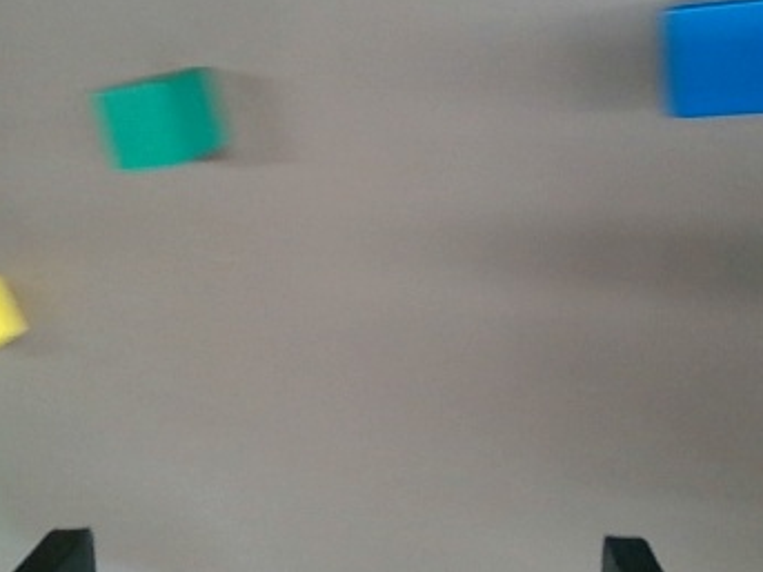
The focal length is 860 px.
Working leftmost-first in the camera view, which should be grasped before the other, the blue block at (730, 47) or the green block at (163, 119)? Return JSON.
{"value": "the green block"}
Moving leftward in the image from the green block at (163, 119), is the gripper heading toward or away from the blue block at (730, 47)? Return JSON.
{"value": "away from"}
